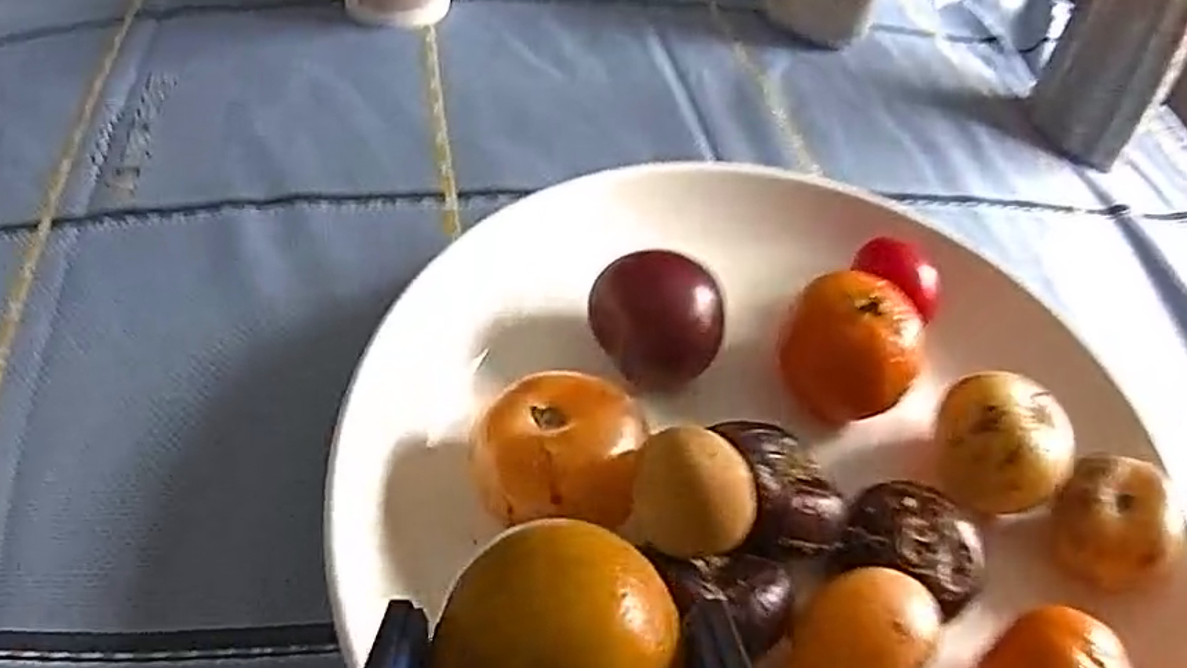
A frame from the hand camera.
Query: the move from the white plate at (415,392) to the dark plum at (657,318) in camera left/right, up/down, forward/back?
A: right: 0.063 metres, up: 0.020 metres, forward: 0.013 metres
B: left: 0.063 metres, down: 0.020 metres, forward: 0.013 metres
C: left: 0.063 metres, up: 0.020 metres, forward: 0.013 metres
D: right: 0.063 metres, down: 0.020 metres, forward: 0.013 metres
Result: A
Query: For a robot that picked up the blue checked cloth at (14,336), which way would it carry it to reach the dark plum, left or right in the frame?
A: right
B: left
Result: A
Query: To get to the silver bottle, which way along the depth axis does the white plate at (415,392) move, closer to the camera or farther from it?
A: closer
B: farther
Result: B
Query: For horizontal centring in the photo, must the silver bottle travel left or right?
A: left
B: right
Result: A
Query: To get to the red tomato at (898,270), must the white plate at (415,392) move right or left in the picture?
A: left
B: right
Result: B
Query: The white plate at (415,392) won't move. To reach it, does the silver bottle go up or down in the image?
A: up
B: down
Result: B
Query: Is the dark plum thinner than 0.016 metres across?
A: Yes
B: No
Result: B
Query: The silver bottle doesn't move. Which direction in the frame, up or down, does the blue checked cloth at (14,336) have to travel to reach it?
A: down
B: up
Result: B
